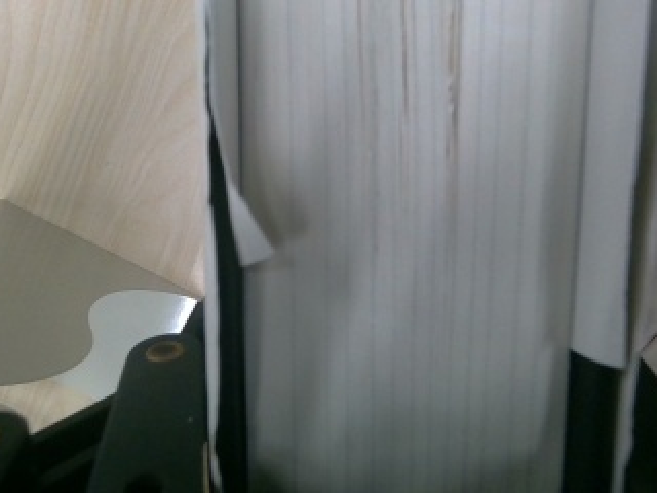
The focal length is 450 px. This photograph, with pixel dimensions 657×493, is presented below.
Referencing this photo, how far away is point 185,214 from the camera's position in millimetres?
256

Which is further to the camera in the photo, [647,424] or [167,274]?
[167,274]

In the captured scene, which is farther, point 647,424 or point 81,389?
point 81,389

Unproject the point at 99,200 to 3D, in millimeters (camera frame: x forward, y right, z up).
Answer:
(256, -134, 27)

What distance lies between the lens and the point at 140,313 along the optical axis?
0.849ft

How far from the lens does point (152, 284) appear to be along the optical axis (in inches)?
10.11

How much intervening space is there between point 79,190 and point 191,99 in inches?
3.36

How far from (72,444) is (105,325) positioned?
0.726ft

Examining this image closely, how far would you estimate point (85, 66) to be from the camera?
25.2 centimetres

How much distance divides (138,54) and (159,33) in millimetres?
17

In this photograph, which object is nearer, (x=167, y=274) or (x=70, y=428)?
(x=70, y=428)

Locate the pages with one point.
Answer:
(411,255)

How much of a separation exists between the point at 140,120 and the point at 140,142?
0.013 metres

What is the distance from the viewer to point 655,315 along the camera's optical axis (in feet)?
1.067

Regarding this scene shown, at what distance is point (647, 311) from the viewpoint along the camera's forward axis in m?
0.326

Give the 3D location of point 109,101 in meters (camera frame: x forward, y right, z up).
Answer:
(0.253, -0.127, 0.084)

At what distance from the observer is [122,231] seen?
0.257 meters

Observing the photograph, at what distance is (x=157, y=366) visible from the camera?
6.7cm
